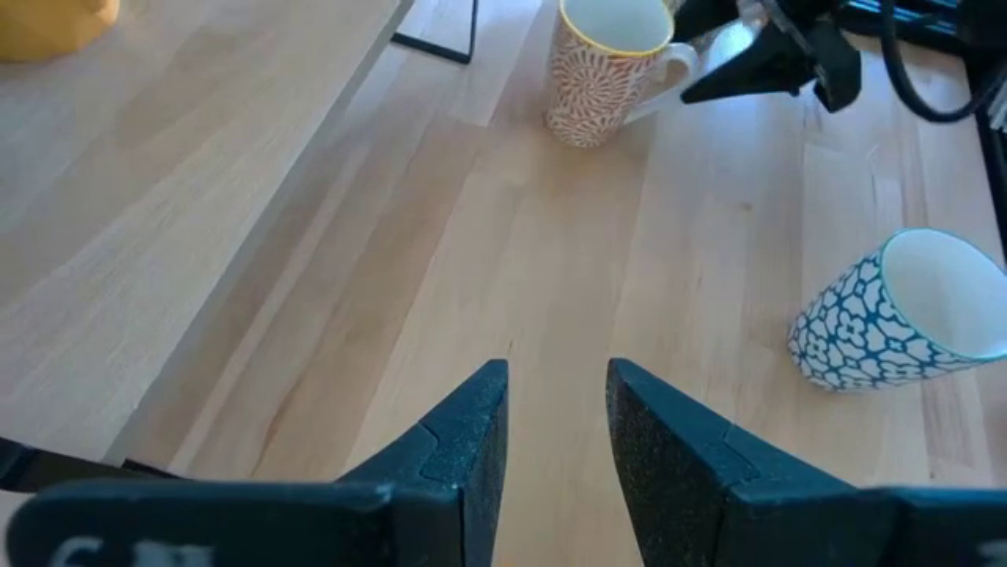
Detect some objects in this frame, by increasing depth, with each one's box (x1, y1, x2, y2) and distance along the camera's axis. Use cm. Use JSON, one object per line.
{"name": "blue patterned mug", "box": [788, 228, 1007, 391], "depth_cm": 31.7}
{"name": "red patterned mug", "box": [544, 0, 699, 146], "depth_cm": 35.3}

